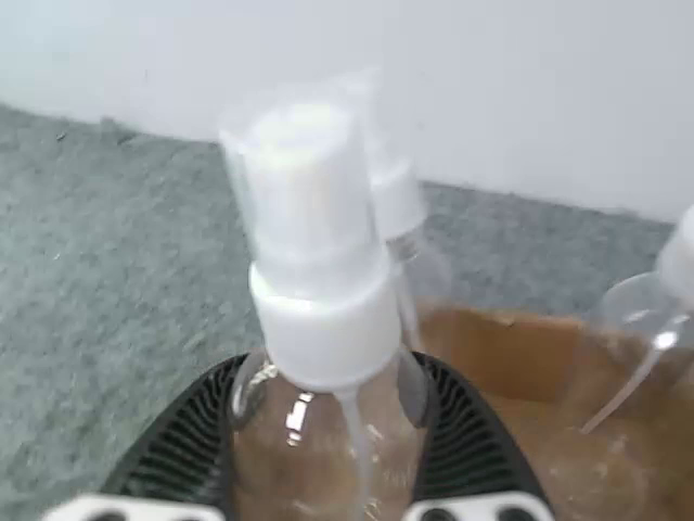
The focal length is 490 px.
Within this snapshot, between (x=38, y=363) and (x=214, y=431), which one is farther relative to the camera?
(x=38, y=363)

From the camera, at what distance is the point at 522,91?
31.7 centimetres

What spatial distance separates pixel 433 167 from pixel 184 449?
32.3 centimetres

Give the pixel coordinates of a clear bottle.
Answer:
(326,315)

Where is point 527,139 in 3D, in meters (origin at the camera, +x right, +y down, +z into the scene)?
(0.118, -0.084, 0.338)

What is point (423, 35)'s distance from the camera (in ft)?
1.04

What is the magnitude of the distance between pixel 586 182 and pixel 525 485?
30.4 cm

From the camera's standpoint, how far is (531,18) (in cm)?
28.6

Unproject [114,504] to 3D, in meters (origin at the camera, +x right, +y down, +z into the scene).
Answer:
(-0.037, 0.037, 0.075)

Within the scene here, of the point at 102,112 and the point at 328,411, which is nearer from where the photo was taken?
the point at 328,411

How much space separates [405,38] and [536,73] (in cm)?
8.7

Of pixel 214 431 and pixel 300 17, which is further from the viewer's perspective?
pixel 300 17

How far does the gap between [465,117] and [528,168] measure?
5.8cm

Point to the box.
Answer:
[488, 347]

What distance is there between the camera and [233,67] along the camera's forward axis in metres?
0.39

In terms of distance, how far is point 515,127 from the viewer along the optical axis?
33.5 cm

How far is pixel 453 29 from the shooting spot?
30.8 cm

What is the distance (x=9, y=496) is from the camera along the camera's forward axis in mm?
201

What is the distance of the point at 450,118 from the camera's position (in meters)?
0.35
